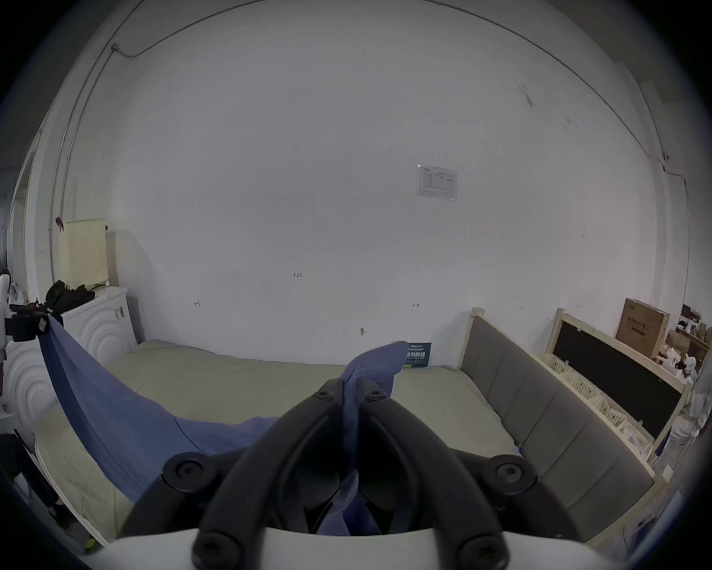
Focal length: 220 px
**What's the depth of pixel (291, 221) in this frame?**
103.1 centimeters.

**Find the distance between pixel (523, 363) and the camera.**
63.4 centimeters.

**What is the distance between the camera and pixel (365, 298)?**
111.8 centimeters.

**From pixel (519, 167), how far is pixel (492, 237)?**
48.9 centimeters.

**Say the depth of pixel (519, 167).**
95.2 centimeters.

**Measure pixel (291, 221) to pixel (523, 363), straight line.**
117.4 centimeters.

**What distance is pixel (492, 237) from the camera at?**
105.0 centimeters.

